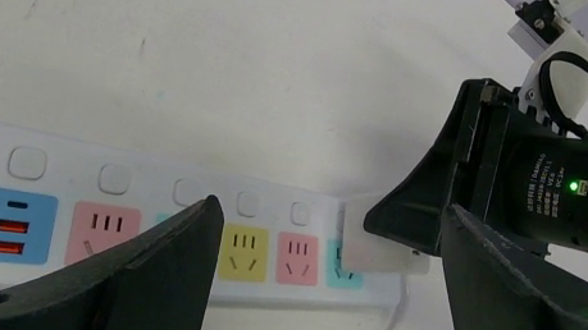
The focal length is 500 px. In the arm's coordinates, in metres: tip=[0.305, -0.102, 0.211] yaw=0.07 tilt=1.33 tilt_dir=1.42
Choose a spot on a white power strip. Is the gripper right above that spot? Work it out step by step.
White power strip: pixel (33, 201)
Going straight down, the gripper lands at: (106, 273)
Offset right in the image ≈ -0.049 m
Offset up in the image ≈ 0.028 m
Image right, in the arm's axes = (cos(yaw), sin(yaw)) = (cos(0.07), sin(0.07)) = (0.998, 0.070)
Image up, in the arm's axes = (-sin(yaw), cos(yaw)) = (-0.070, 0.998)
Move = offset right × image right + offset up × image up = -0.049 × (0.998, 0.070) + 0.028 × (-0.070, 0.998) = (-0.051, 0.025) m
Goal = tip + move = (0.305, -0.102) + (-0.051, 0.025) = (0.254, -0.077) m
Length of the move = √((-0.051)² + 0.025²) = 0.057 m
Lined up (within 0.02 m)? 0.057 ≥ 0.02, so no
